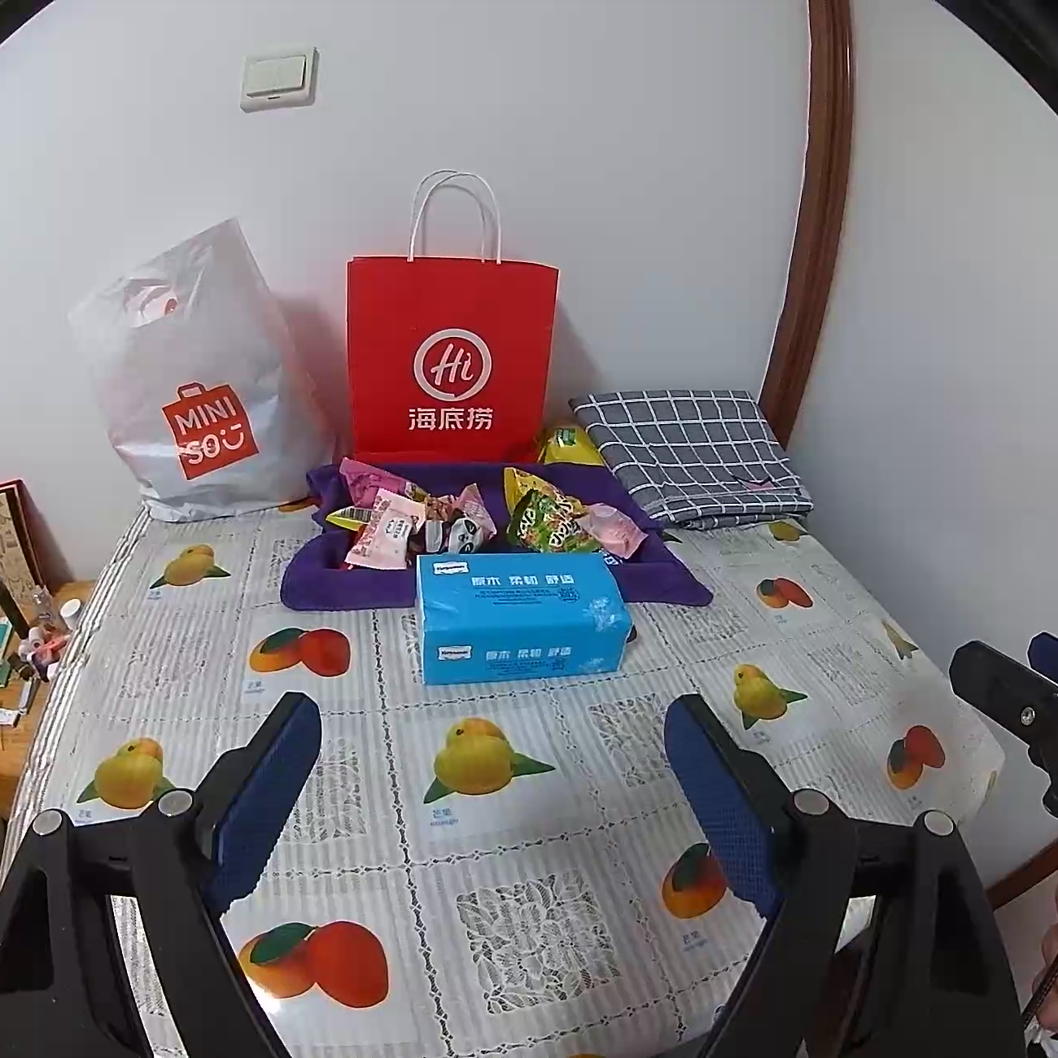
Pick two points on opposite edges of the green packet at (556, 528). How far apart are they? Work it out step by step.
Real size ≈ 9.1 cm
Edge pixels: (513, 512), (600, 545)
Size in pixels = √((600 - 513)² + (545 - 512)²) = 93 px
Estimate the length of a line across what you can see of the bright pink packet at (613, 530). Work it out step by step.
Real size ≈ 6.6 cm
Edge pixels: (588, 505), (635, 551)
Size in pixels = √((635 - 588)² + (551 - 505)²) = 66 px
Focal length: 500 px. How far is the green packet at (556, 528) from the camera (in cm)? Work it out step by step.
Distance from the camera = focal length × real size / size in pixels = 500 × 9.1 / 93 = 48.9 cm
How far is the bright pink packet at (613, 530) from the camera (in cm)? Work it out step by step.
Distance from the camera = focal length × real size / size in pixels = 500 × 6.6 / 66 = 50.0 cm
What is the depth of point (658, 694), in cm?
37.1
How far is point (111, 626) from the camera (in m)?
0.360
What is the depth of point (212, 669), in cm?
34.5
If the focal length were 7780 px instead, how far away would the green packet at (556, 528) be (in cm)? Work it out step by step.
Distance from the camera = focal length × real size / size in pixels = 7780 × 9.1 / 93 = 761.3 cm
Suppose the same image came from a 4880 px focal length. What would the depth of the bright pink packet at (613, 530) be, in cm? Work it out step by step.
Distance from the camera = focal length × real size / size in pixels = 4880 × 6.6 / 66 = 488.0 cm
